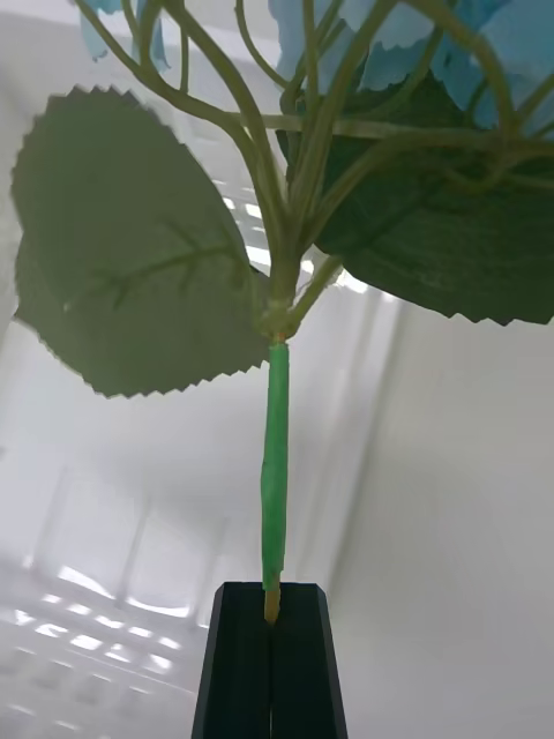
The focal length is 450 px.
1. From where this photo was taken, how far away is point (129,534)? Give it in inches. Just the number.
11.4
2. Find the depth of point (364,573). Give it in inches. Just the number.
11.4
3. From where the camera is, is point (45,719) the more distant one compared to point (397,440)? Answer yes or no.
No
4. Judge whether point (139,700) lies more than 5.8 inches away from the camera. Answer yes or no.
Yes
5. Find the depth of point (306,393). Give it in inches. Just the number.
11.8
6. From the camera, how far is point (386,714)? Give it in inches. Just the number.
11.0
